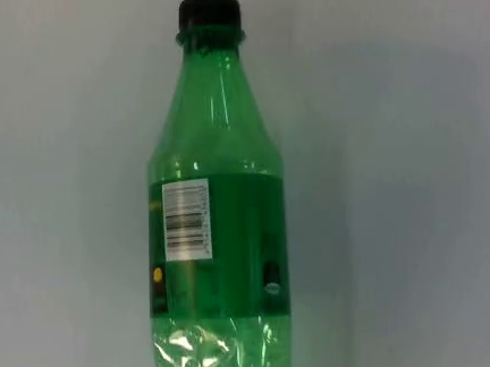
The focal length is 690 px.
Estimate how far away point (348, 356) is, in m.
0.34
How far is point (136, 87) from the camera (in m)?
0.36
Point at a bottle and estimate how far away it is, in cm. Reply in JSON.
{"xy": [218, 242], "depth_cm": 28.8}
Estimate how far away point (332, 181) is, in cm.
35.0
